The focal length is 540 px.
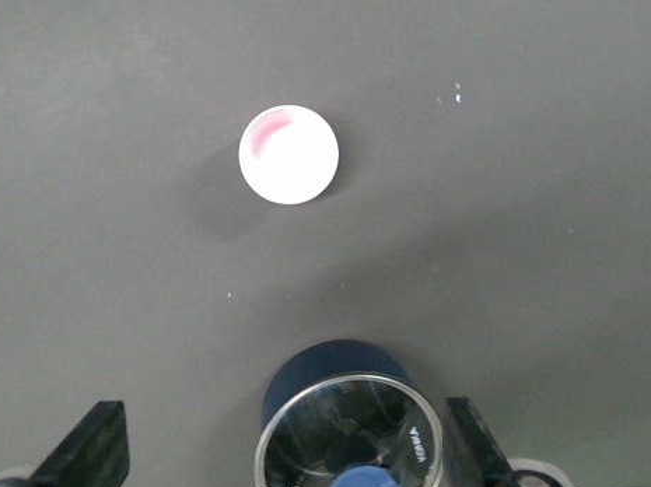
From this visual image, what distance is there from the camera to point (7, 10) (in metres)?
0.43

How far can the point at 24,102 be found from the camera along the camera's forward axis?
0.45 meters

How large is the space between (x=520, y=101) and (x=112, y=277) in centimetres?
41.6

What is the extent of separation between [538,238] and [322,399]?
0.27 meters

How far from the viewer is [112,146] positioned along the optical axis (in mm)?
469

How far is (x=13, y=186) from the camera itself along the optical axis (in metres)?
0.47

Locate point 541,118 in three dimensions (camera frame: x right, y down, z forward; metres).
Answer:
(0.208, -0.121, 0.520)

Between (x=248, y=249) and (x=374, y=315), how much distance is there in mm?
142

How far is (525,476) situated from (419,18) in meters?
0.45

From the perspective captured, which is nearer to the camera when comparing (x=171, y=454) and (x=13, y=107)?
(x=13, y=107)

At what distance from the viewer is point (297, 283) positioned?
1.719 ft

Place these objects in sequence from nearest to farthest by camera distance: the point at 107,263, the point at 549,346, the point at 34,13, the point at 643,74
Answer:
the point at 34,13, the point at 107,263, the point at 643,74, the point at 549,346

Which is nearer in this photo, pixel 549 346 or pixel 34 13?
pixel 34 13

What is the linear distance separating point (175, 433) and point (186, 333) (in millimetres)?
106

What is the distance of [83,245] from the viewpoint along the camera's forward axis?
0.49 meters

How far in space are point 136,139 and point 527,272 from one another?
0.40 meters

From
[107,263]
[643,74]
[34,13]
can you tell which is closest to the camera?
[34,13]

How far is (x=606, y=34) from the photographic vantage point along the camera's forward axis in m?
0.51

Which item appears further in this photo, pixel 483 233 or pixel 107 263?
pixel 483 233

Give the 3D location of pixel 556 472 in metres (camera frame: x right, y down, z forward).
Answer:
(0.262, 0.260, 0.620)

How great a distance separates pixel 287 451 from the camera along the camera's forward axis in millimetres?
488

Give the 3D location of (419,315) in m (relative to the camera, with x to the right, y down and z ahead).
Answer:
(0.095, 0.073, 0.551)

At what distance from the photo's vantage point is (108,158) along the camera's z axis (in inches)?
18.55
